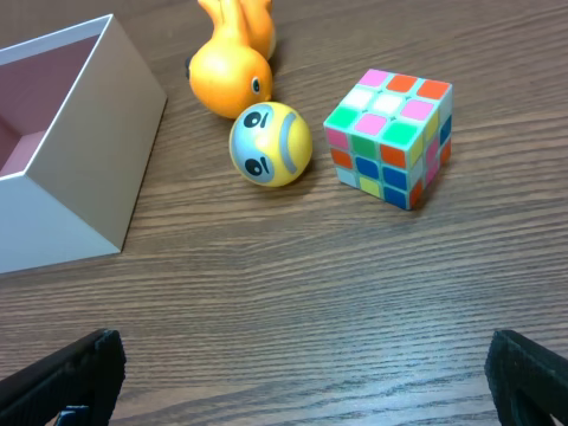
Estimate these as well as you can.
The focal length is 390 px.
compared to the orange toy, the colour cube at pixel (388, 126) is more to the right in this shot.
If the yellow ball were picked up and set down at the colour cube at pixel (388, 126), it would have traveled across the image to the right.
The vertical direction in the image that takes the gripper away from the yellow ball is down.
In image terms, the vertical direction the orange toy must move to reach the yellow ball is down.
